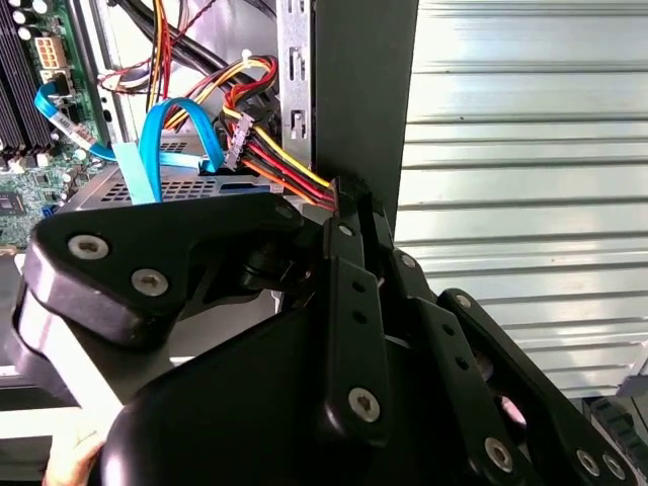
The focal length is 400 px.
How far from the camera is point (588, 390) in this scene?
53.4cm

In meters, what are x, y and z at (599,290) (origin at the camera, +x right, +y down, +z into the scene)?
(0.310, 0.055, 0.444)

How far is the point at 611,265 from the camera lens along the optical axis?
0.427 meters

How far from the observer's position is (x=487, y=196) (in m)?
0.374

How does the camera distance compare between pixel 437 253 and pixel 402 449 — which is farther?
pixel 437 253

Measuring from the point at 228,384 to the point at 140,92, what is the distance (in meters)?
0.281

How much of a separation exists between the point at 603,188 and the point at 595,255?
79mm

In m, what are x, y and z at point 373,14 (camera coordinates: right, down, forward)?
(0.017, -0.077, 0.135)

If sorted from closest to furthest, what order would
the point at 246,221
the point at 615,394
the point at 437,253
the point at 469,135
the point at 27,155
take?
the point at 246,221 < the point at 27,155 < the point at 469,135 < the point at 437,253 < the point at 615,394

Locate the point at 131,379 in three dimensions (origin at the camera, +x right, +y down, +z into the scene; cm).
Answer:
(-3.2, 2.3, 6.7)

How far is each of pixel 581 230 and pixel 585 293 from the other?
89mm

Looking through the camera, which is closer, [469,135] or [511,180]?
[469,135]

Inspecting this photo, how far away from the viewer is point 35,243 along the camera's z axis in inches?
2.70

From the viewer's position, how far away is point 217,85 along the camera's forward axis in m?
0.237

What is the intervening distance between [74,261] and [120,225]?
1.4 centimetres

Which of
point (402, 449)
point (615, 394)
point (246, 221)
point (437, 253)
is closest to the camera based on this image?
point (402, 449)

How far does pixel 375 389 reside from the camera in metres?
0.069

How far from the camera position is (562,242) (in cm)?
40.7

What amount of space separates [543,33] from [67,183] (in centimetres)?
38.7

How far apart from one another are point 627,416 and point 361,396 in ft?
2.263

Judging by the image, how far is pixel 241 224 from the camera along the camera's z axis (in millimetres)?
101

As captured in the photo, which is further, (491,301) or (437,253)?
(491,301)

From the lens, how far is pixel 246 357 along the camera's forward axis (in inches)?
2.89
